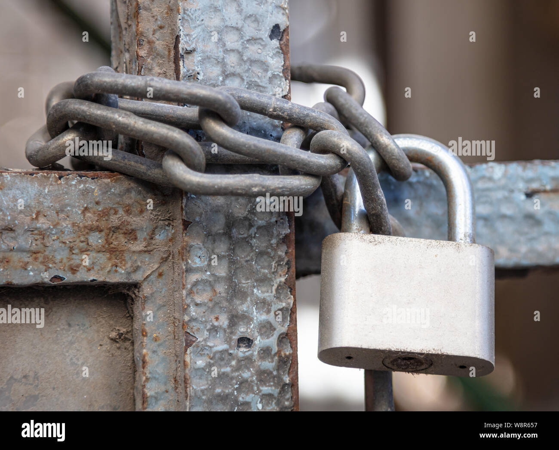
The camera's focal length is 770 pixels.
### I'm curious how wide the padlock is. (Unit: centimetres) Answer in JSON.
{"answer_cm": 5.7}

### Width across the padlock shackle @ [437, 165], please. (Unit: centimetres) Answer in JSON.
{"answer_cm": 4.6}

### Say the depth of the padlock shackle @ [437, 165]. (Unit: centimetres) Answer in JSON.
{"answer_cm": 28.1}

